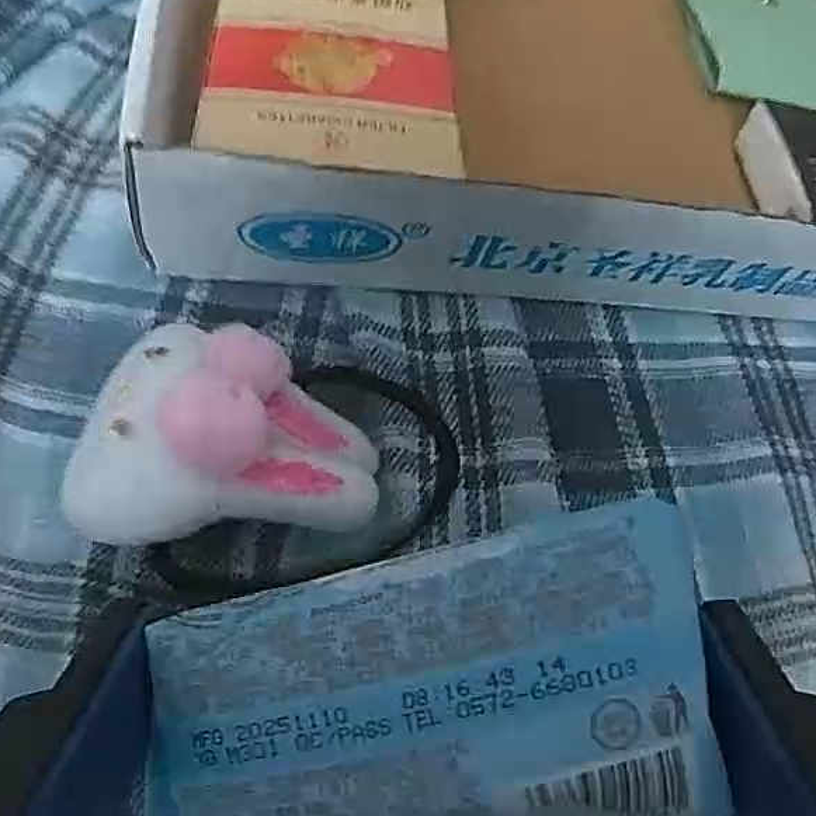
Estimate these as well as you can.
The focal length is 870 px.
With the camera looking straight north, which compass direction, west or east, leads from the plush bunny toward the blue tissue packet at pixel [381, 719]?
=> east
To push the plush bunny off the nearer of the photo's left and right edges, which side of it do I poke, right or left?
=> right
